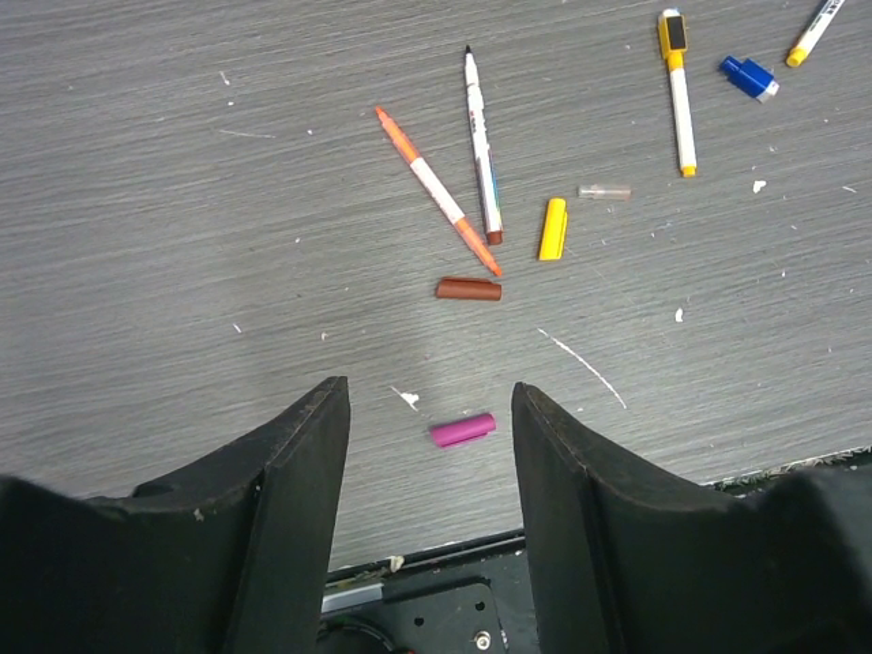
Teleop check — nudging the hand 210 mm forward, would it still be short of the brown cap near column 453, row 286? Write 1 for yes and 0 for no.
0
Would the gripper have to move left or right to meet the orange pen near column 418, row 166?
left
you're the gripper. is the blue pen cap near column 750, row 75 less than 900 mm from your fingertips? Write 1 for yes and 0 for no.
1
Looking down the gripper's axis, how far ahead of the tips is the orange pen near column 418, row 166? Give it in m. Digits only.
0.221
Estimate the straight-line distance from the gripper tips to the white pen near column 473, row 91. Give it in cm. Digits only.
26.8
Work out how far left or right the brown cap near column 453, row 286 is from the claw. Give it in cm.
1.2 right
